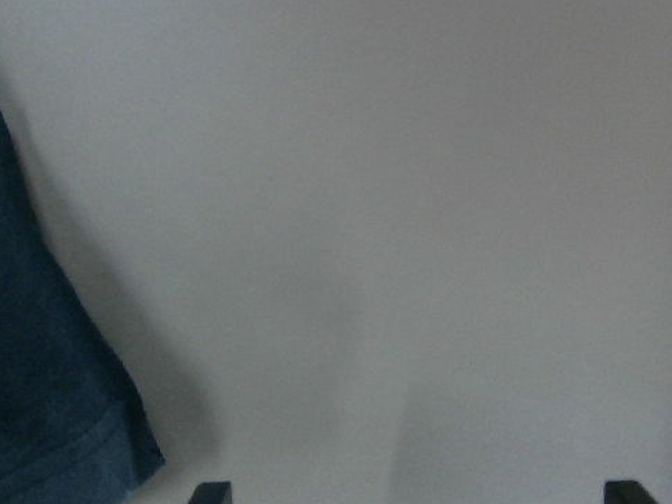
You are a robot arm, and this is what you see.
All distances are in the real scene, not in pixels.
Euclidean distance the point at 283,68 to the point at 370,160 = 49 mm
the point at 370,160 z-depth = 243 mm
camera-to-point at 65,136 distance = 232 mm
straight-line distance the point at 563,303 to the point at 567,355 = 20 mm
estimated depth of the point at 443,330 = 230 mm
the point at 567,355 camera depth = 231 mm
